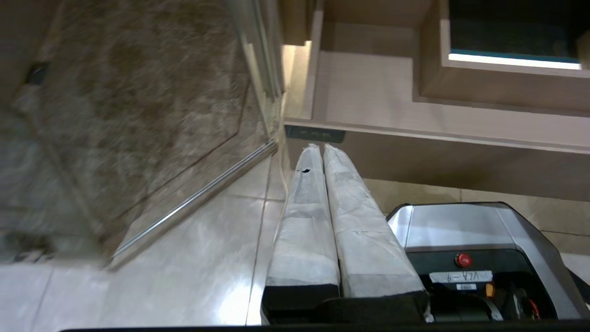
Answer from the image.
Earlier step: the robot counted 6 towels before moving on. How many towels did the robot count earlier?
6 towels
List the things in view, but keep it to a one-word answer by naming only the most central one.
Gripper
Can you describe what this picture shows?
A robot's two pale, wrapped gripper fingers point across a tiled floor, with a glass panel on the left, wooden cabinetry on the right and a grey and black machine with a red button at the lower right.
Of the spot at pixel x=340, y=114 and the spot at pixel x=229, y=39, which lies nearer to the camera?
the spot at pixel x=340, y=114
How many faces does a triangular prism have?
Five faces
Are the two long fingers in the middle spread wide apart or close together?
Close together
